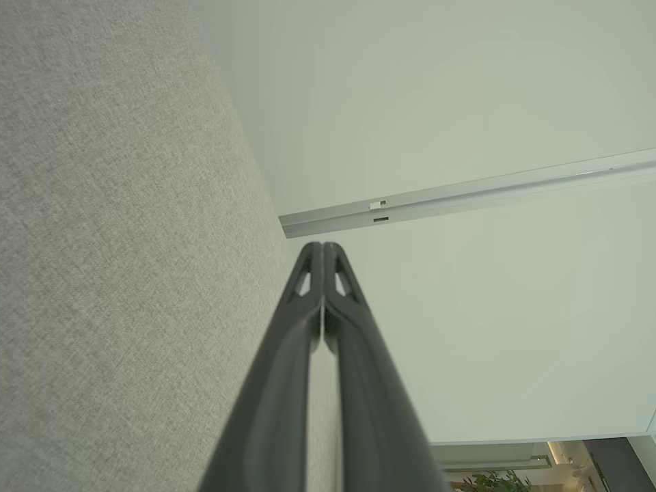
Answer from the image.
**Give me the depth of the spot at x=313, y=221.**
The spot at x=313, y=221 sits about 79.0cm away.

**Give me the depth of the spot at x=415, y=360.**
The spot at x=415, y=360 sits about 103.2cm away.

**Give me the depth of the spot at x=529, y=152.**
The spot at x=529, y=152 sits about 66.2cm away.

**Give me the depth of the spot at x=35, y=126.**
The spot at x=35, y=126 sits about 13.7cm away.

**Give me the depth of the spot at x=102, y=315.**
The spot at x=102, y=315 sits about 16.0cm away.

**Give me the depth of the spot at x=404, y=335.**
The spot at x=404, y=335 sits about 97.7cm away.

